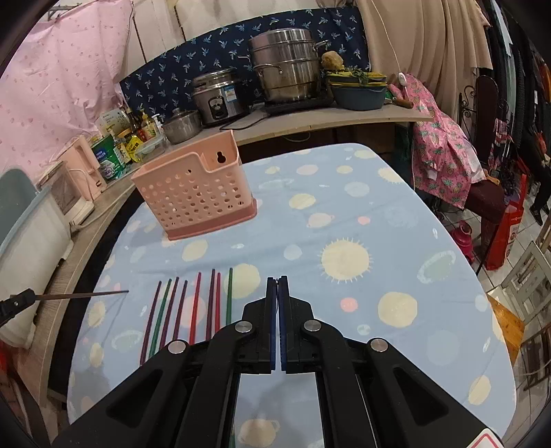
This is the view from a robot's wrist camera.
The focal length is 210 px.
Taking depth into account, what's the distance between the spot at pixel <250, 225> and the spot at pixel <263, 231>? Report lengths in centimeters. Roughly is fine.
3
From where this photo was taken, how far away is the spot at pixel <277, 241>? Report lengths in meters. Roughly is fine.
0.32
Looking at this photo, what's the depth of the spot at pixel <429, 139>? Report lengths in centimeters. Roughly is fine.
65
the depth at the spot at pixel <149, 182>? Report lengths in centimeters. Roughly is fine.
30
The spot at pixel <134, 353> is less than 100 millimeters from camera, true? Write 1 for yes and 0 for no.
0
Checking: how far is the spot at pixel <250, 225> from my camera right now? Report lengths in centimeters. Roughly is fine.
36
